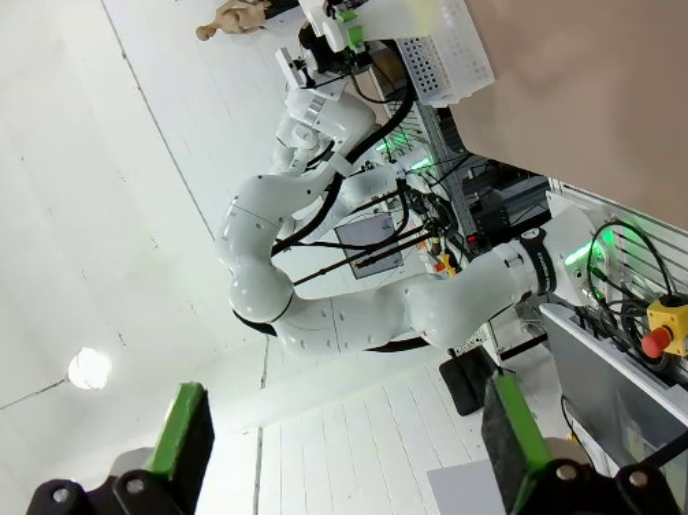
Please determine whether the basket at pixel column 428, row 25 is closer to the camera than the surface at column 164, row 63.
yes

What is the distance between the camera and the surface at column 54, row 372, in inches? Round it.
183 in

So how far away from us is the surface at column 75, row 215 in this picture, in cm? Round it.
423 cm

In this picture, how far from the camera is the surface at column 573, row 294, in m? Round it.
0.88 m

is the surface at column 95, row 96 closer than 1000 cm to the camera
yes

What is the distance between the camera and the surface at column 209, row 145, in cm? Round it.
429 cm

